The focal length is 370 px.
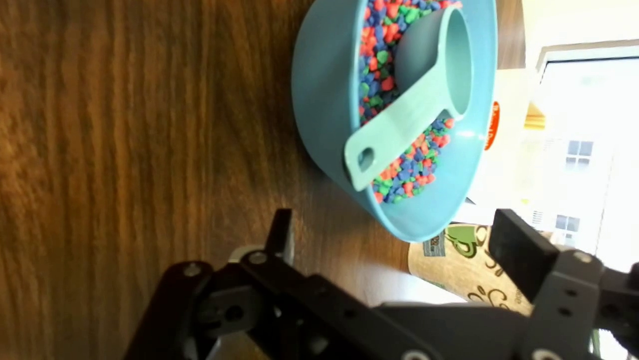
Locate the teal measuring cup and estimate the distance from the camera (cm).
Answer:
(414, 110), 16.4 cm

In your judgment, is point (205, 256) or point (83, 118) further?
point (205, 256)

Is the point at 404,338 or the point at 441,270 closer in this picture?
the point at 404,338

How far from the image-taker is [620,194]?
1909 millimetres

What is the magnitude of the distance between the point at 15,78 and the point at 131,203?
0.177ft

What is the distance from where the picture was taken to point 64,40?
118 mm

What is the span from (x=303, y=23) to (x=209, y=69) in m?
0.057

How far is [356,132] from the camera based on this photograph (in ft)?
0.450

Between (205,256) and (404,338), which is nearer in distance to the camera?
(404,338)

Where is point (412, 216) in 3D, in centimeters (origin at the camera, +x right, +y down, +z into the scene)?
(5.5, 2.1, 22.4)

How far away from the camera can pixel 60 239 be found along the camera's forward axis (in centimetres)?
12.5

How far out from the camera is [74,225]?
5.02 inches

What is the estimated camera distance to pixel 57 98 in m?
0.119

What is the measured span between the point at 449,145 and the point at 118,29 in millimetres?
218

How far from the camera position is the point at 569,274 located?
102 mm

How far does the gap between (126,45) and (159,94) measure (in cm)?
2.0

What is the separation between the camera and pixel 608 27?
4.852 feet

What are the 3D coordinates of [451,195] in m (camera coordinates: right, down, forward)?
(0.087, 0.010, 0.248)
